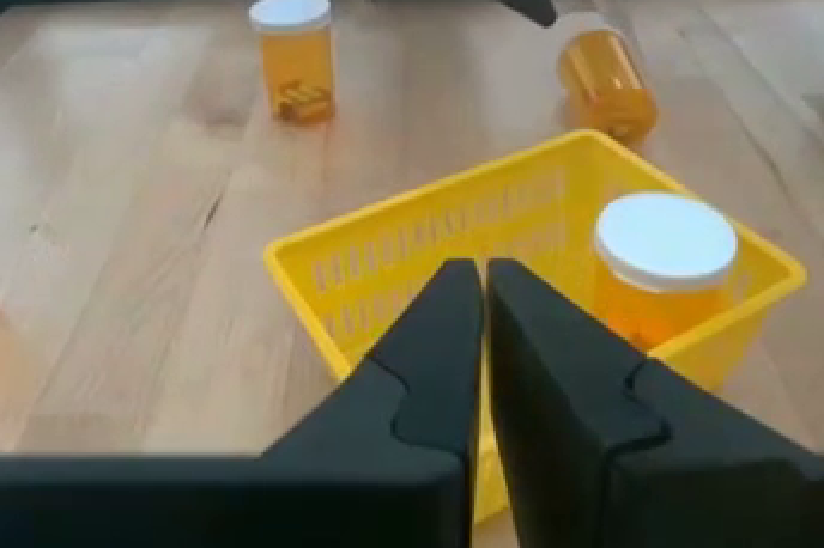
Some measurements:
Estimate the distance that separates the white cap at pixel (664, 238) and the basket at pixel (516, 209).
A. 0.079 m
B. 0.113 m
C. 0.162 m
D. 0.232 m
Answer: A
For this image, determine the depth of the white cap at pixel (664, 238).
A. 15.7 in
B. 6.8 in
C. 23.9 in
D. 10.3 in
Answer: D
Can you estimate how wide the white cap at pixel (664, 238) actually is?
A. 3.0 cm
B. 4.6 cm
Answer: B
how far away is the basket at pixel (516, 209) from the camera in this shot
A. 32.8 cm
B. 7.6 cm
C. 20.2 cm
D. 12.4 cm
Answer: A
